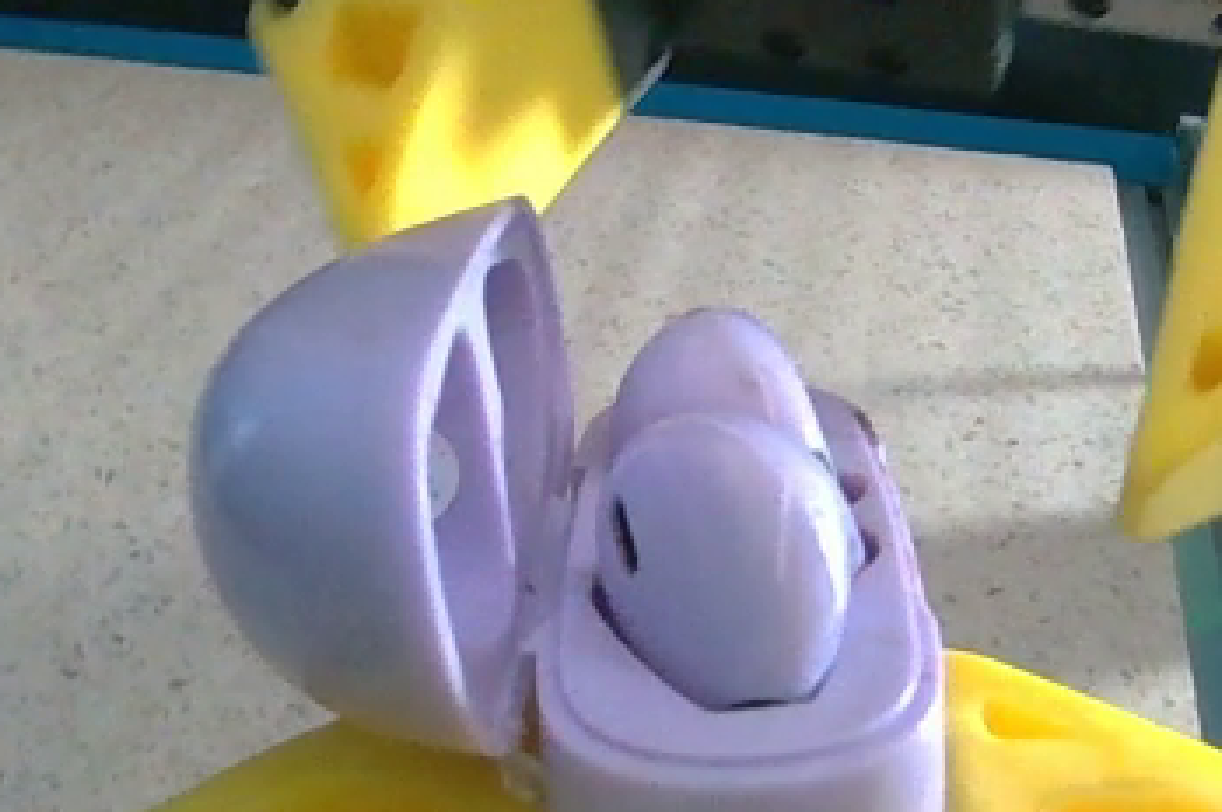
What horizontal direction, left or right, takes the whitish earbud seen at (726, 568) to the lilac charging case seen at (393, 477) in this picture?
Left
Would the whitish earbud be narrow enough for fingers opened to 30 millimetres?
Yes
